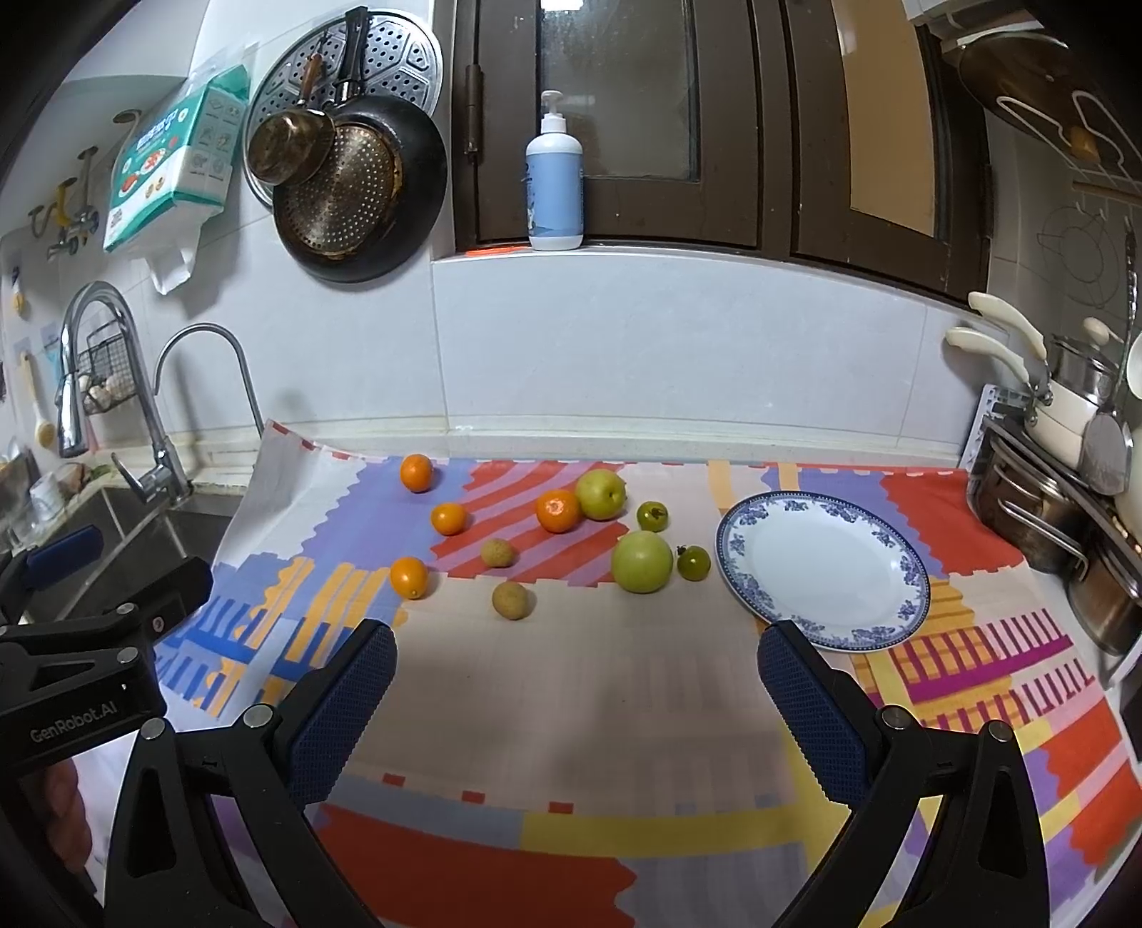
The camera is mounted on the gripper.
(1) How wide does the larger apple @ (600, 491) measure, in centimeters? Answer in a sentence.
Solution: The larger apple @ (600, 491) is approximately 4.7 cm in width.
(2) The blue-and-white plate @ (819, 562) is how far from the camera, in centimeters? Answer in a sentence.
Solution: Along the camera's viewing axis, the blue-and-white plate @ (819, 562) is 36.2 cm out.
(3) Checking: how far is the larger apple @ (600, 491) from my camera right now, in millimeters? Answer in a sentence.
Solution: Measured from the camera, the larger apple @ (600, 491) is 406 mm away.
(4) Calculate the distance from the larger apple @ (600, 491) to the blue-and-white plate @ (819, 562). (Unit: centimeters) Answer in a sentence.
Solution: The vector from the larger apple @ (600, 491) to the blue-and-white plate @ (819, 562) has a length of 21.8 cm.
